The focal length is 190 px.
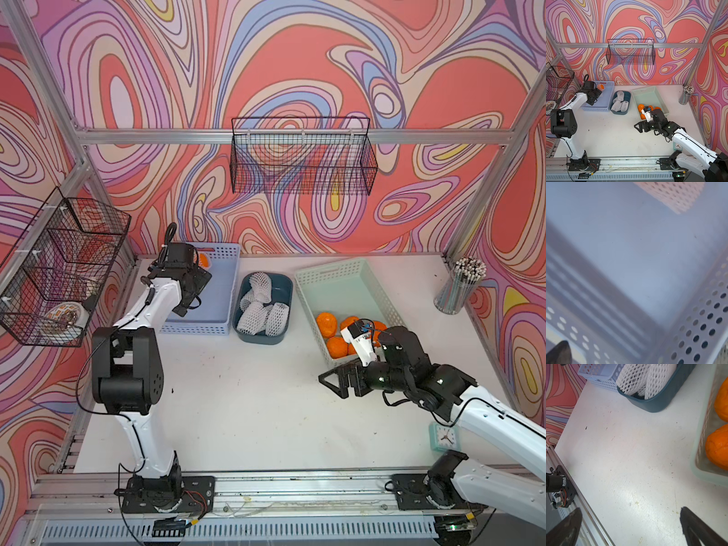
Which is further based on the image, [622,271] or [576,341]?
[622,271]

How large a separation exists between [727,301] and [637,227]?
0.14 meters

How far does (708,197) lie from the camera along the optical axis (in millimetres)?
266

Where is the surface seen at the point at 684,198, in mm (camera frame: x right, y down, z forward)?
(59, -86, 215)

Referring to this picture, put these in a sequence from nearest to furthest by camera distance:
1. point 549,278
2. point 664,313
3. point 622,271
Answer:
point 549,278
point 622,271
point 664,313

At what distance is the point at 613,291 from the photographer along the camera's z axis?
23.7cm

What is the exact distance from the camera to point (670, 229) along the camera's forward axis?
25.2cm

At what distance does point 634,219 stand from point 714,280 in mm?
136

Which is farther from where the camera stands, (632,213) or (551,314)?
(632,213)

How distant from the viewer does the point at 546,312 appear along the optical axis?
0.19m

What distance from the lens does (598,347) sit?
0.22 meters

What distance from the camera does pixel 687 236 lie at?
0.26 metres

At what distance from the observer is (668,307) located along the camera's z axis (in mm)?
261

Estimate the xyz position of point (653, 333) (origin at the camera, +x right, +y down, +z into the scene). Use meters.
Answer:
(0.024, 0.073, 0.257)

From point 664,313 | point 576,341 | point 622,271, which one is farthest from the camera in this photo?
point 664,313

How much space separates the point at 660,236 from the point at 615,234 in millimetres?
60

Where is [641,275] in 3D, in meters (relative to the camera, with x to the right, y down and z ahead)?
(0.008, 0.002, 0.246)

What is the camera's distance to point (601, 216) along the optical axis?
0.736 feet

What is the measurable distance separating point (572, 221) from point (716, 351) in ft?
0.66

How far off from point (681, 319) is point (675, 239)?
10.2 cm

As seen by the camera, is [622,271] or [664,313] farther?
[664,313]

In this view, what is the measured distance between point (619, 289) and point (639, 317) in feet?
0.14

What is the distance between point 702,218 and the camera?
0.874 feet
